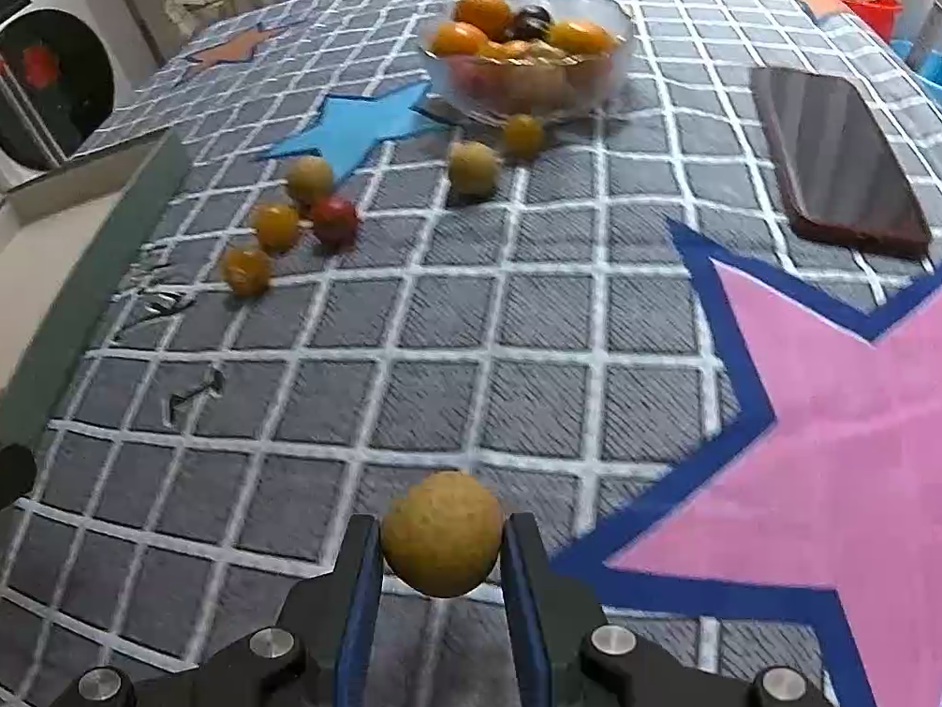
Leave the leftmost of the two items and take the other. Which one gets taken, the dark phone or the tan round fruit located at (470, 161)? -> The dark phone.
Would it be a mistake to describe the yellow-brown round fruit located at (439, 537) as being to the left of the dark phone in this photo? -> No.
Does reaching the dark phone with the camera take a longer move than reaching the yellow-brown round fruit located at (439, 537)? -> Yes.
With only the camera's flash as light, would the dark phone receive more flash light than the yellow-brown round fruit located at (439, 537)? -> No.
